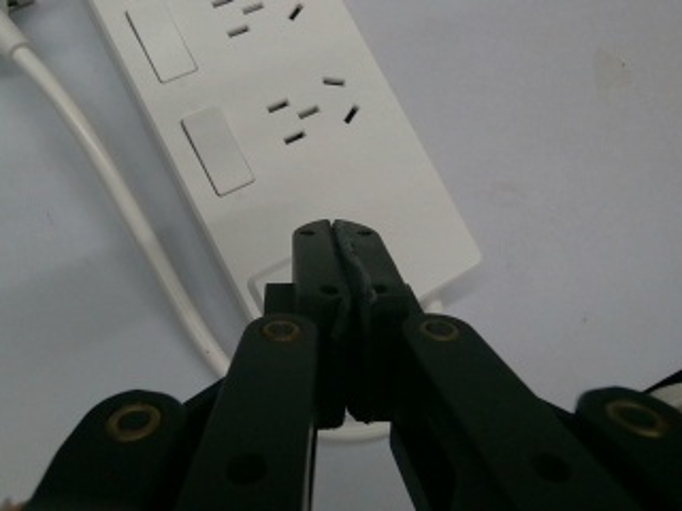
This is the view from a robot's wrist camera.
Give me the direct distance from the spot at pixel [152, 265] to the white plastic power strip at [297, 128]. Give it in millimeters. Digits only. 69
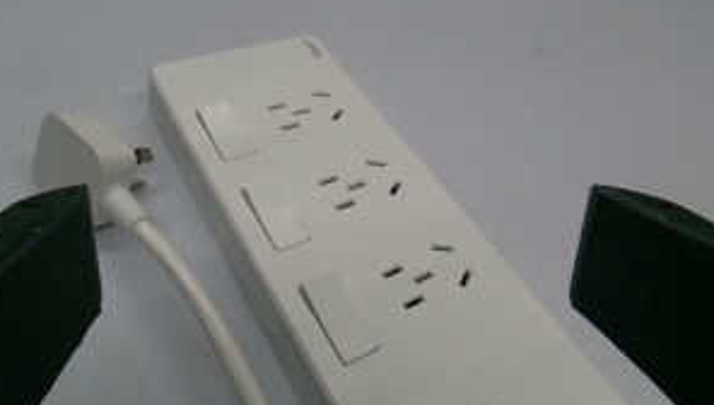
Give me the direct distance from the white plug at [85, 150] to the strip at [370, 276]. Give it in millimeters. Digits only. 107
